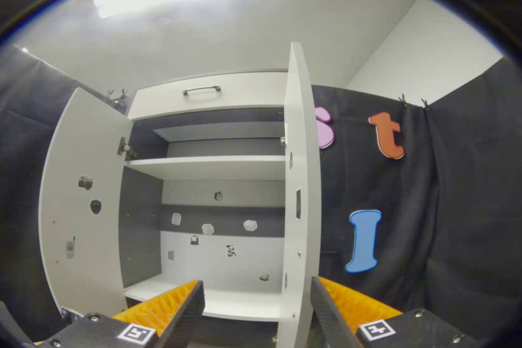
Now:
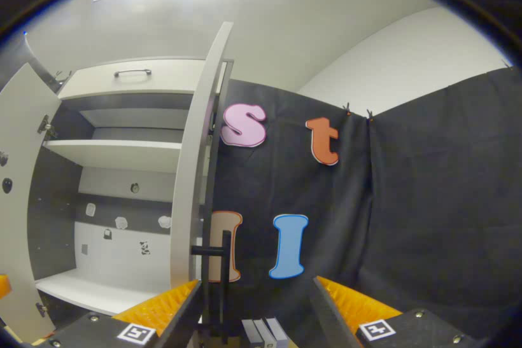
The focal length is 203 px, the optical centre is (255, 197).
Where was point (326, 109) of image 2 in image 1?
[384, 102]
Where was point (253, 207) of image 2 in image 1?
[330, 205]
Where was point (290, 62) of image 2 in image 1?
[335, 56]
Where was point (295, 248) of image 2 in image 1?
[369, 242]
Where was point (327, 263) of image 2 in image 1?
[399, 255]
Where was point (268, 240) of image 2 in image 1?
[345, 236]
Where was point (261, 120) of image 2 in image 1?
[327, 121]
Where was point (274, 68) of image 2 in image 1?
[320, 63]
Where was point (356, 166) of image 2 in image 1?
[421, 157]
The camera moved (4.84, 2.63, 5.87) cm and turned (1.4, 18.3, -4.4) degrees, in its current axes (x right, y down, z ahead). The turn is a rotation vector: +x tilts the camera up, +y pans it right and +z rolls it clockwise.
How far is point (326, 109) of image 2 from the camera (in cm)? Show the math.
In image 1: (384, 102)
Lens distortion: too large to triangulate
Estimated depth ≈ 89.8 cm
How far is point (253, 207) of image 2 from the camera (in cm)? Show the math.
In image 1: (330, 205)
Lens distortion: small
Corrected for the turn = (330, 205) rotated by (-1.4, -18.3, 4.4) degrees = (261, 212)
Shift in x = 261 − 253 = 8 px, too small to triangulate
Estimated depth ≈ 74.2 cm
